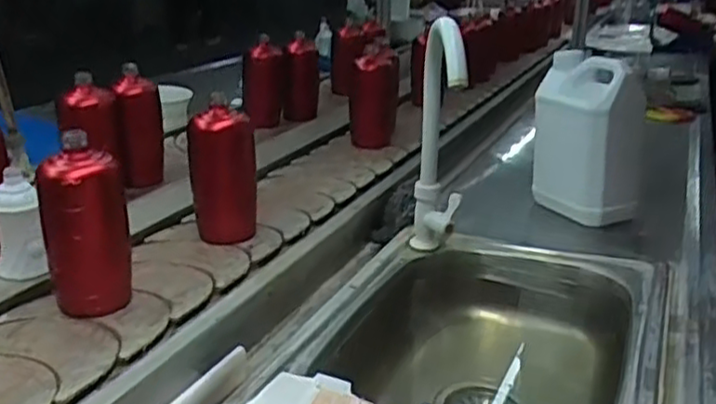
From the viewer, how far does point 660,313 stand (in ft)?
2.566

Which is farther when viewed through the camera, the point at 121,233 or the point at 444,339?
the point at 444,339

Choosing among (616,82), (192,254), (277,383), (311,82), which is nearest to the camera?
(277,383)

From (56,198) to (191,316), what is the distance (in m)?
0.180

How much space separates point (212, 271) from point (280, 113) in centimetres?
83.9

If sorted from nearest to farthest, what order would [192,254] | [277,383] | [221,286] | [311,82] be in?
[277,383] < [221,286] < [192,254] < [311,82]

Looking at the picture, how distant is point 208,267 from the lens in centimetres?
85.4

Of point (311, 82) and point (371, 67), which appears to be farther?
point (311, 82)

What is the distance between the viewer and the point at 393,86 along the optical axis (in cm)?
156.3

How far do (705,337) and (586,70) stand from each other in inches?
17.87

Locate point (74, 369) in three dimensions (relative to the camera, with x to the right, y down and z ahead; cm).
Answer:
(-25.8, 15.2, 64.5)

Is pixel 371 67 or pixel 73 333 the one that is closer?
pixel 73 333

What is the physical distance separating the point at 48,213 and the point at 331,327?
31.5 cm

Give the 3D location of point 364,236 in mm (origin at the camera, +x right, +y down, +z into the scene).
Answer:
(10, 51, 1032)

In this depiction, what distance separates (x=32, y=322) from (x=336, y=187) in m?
0.514

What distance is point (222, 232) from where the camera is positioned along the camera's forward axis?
0.941 metres

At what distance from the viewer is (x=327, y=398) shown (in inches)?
23.60

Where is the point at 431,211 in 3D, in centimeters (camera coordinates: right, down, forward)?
(9.7, 1.3, 92.6)

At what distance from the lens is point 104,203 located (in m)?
0.716

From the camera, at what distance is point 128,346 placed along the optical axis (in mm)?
684

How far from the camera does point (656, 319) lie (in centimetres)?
76.4

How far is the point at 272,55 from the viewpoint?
1462 mm

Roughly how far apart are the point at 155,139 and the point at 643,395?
0.850 m
